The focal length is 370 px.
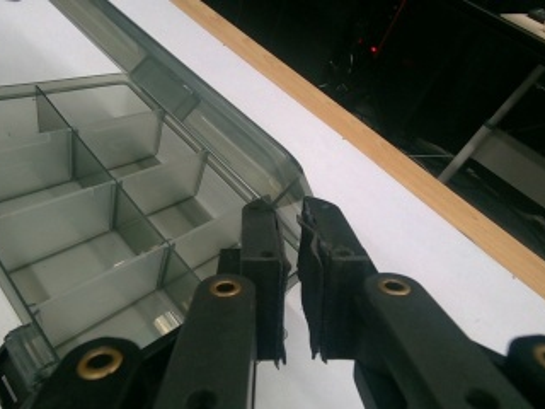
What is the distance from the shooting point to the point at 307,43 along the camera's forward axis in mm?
1483

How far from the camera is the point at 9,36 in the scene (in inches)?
12.65

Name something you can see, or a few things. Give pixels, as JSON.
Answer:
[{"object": "open box", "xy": [51, 195]}]

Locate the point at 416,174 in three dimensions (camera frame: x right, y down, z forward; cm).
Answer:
(16.7, -3.5, 43.8)

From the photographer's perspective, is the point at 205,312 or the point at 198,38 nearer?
the point at 205,312

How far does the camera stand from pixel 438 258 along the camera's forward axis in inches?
12.25

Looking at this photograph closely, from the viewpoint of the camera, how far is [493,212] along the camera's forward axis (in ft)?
5.86

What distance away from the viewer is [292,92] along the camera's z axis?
1.566 ft

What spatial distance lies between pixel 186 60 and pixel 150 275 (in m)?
0.29

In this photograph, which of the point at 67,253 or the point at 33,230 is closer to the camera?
the point at 33,230

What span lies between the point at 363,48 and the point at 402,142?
499mm

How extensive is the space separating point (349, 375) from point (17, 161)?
0.724 ft

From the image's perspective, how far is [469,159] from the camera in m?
1.55

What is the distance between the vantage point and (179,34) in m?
0.44

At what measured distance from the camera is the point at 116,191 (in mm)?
196

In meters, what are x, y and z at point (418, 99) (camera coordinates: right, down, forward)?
(0.607, -0.438, 1.571)

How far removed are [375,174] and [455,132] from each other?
4.785 ft

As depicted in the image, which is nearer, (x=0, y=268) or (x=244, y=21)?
(x=0, y=268)
